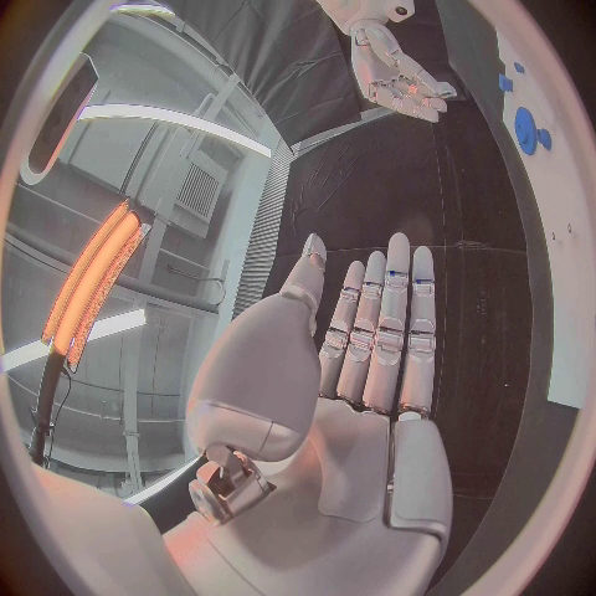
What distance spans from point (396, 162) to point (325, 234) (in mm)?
517

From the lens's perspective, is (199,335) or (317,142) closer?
(317,142)

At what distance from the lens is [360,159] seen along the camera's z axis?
0.834 meters

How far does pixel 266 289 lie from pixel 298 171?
0.801 metres

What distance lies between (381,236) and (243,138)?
1.566m

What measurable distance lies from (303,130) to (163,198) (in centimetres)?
170.5

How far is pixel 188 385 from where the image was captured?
6.261 ft

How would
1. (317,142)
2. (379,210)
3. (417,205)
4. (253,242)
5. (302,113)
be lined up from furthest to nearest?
(253,242) > (317,142) > (302,113) > (379,210) > (417,205)

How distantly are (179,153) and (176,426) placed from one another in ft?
10.592

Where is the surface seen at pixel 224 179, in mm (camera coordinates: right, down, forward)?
(-1123, -1420, 2077)

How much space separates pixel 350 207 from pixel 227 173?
2.302 meters

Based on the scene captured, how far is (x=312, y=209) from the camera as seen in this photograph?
103.5 centimetres

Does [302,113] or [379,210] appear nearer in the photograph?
[379,210]

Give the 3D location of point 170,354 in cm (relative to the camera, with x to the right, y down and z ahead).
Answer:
(-190.2, 63.7, 197.9)

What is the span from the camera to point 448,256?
500 mm

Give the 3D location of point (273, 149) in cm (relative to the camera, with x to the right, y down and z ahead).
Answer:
(-30.7, -138.1, 161.7)

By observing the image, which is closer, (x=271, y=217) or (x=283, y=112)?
(x=283, y=112)

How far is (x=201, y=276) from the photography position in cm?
218.2

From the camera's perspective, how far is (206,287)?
6.739ft

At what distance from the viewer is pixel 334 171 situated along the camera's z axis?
0.953 metres

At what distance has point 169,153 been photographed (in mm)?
1342

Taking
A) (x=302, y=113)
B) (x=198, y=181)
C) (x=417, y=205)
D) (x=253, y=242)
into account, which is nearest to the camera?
(x=417, y=205)

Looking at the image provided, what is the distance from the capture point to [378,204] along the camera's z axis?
2.418ft
